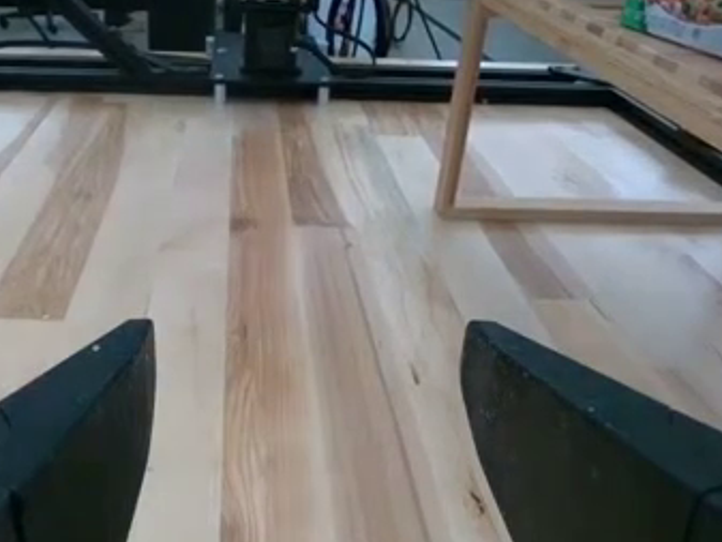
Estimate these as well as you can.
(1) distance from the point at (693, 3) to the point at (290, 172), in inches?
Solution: 14.0 in
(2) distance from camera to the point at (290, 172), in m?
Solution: 0.574 m
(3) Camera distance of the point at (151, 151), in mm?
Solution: 589 mm
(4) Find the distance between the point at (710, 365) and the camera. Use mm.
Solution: 408 mm
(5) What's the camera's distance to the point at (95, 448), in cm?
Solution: 7.5 cm
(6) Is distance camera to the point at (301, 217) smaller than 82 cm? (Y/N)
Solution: Y
